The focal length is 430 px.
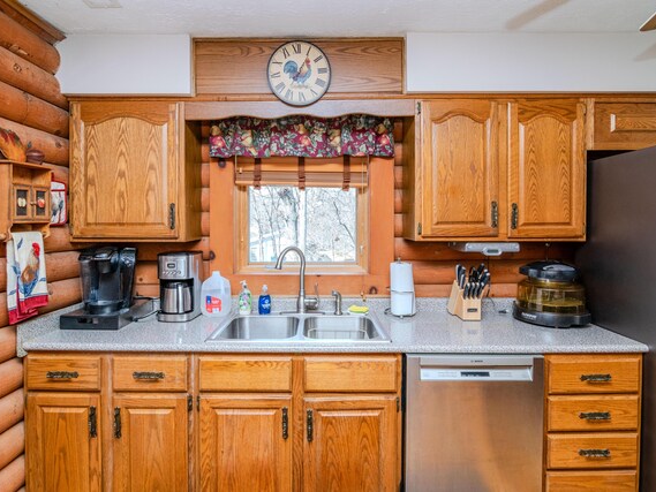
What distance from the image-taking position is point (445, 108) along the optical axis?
219 cm

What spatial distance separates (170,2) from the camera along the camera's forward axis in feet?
6.16

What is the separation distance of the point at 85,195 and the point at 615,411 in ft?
8.67

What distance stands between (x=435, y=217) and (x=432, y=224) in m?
0.04

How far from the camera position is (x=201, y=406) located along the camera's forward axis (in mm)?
1851

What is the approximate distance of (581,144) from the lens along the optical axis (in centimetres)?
219

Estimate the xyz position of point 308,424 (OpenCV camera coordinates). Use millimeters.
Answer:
(-84, 764, 1850)

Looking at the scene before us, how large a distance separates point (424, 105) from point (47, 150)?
73.0 inches

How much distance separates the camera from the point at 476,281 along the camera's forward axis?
7.56 feet

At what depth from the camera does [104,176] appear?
2.18m

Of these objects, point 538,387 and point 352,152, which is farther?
point 352,152

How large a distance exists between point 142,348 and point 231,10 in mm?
1547

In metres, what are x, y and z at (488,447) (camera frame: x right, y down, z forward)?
(0.67, 0.85, 1.83)

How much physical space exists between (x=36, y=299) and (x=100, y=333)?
12.1 inches

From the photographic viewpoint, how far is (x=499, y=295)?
2.52 metres

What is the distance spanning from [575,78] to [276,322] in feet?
6.48

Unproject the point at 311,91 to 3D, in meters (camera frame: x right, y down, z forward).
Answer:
(-0.08, -0.78, 2.19)

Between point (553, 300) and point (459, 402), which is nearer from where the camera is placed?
point (459, 402)

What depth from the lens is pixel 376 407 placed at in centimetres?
185

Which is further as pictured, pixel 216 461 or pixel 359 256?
pixel 359 256

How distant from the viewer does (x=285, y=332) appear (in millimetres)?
2376
